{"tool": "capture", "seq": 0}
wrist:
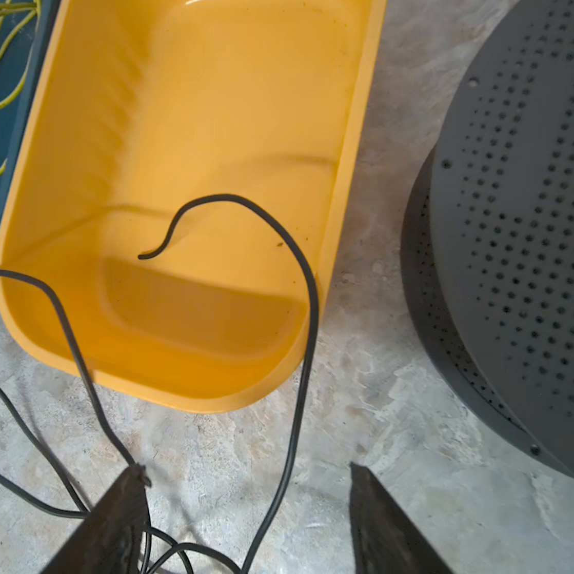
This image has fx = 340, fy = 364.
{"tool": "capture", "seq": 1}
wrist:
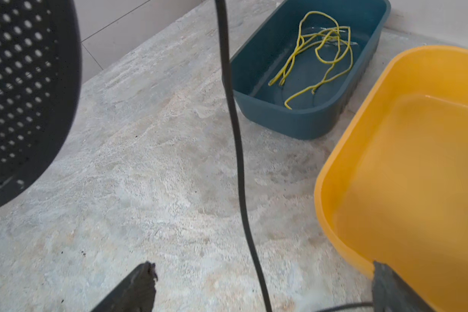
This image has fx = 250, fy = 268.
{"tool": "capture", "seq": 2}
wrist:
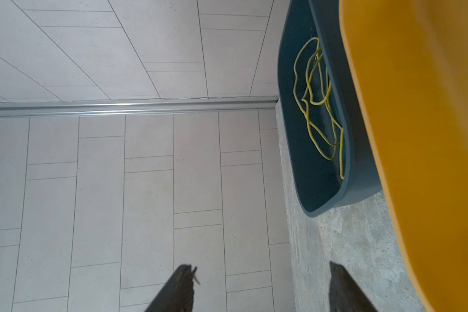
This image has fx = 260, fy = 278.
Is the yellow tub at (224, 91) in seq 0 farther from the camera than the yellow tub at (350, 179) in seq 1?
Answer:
no
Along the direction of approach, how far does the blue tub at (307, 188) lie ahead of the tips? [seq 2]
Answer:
21.1 centimeters
